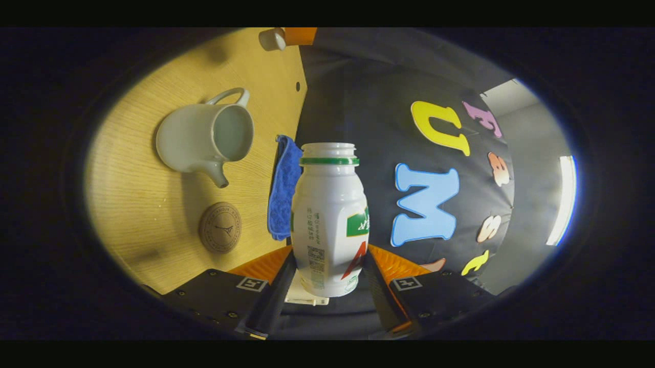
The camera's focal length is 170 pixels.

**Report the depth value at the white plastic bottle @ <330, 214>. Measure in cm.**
9.9

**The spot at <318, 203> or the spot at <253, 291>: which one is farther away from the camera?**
spot at <318, 203>

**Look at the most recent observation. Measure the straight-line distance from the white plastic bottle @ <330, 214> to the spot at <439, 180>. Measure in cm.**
59.6

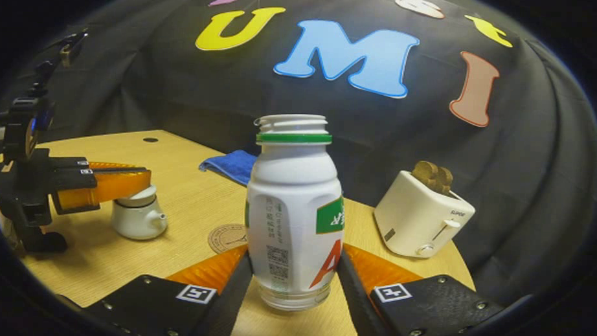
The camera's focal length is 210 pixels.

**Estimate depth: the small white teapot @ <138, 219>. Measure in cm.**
17.7

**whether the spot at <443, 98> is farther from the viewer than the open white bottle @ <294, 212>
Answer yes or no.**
Yes.

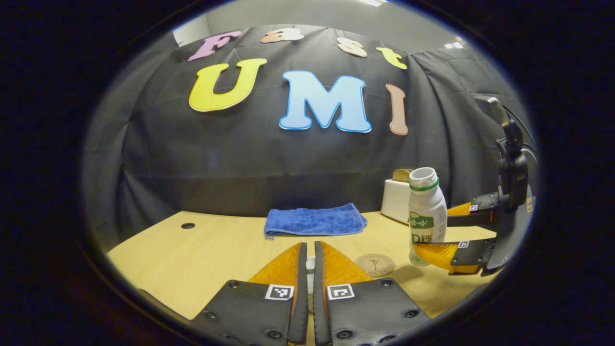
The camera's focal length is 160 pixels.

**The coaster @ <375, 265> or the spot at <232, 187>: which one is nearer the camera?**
coaster @ <375, 265>

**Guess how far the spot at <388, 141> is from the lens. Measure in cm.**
63.0

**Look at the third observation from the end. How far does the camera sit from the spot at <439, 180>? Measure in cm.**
50.9

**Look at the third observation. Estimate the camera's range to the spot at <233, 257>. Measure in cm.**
30.0

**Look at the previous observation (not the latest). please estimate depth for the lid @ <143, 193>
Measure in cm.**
18.1

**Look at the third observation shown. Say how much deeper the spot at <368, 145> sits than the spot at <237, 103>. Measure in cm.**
11.1

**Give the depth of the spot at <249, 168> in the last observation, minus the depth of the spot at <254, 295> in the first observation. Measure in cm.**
49.4

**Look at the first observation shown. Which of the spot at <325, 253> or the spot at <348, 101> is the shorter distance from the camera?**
spot at <325, 253>

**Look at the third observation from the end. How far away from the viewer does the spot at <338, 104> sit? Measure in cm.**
55.6

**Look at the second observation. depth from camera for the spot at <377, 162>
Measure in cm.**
51.7

